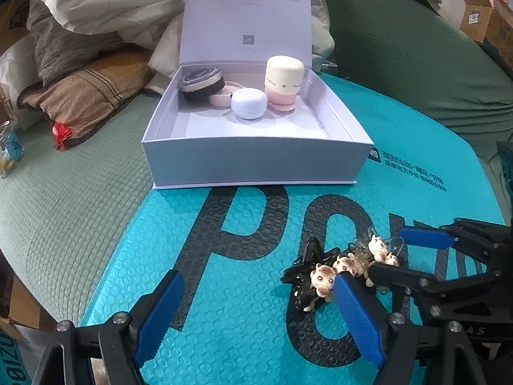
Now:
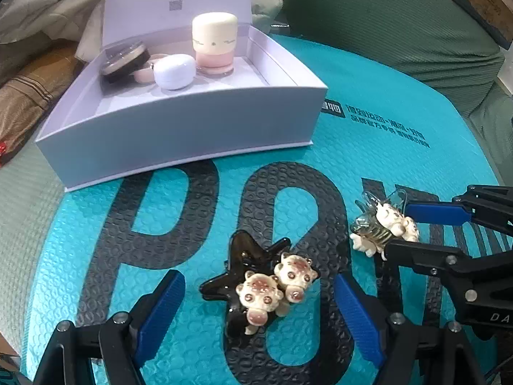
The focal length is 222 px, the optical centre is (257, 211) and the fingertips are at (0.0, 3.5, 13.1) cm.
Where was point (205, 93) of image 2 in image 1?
[283, 138]
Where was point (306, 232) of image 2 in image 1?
[347, 247]
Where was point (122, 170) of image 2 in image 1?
[209, 181]
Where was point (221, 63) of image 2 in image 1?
[286, 102]
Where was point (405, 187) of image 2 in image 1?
[420, 223]
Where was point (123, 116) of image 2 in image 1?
[216, 142]
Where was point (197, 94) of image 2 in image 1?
[277, 137]
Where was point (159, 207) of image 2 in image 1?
[243, 215]
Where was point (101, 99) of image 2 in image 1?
[178, 113]
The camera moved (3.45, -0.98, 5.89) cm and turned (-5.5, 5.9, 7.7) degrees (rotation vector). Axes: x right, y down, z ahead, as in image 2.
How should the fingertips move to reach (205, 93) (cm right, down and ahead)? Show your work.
Same point in image 1: (283, 138)
Lens distortion: too large to triangulate
Depth ~ 12.5 cm
Right of the camera ~ -3.4 cm
Down from the camera ~ -7.6 cm
Offset = (right, down, depth) - fingertips = (-3.4, -7.6, 12.5) - (0.0, 3.5, 13.1) = (-3.4, -11.1, -0.6) cm
If I closed now, would that point be between the fingertips? no
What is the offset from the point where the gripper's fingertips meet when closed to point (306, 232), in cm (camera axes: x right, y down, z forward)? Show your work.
Same point in image 1: (347, 247)
Lens distortion: too large to triangulate
Depth ~ 14.8 cm
Right of the camera = (x - centre x) * depth / focal length = (306 - 257) * 14.8 / 222 = 3.3 cm
Down from the camera = (y - centre y) * depth / focal length = (232 - 211) * 14.8 / 222 = 1.4 cm
Offset = (right, down, depth) - fingertips = (3.3, 1.4, 14.8) - (0.0, 3.5, 13.1) = (3.3, -2.1, 1.7) cm
If I closed now, would that point be between the fingertips? no
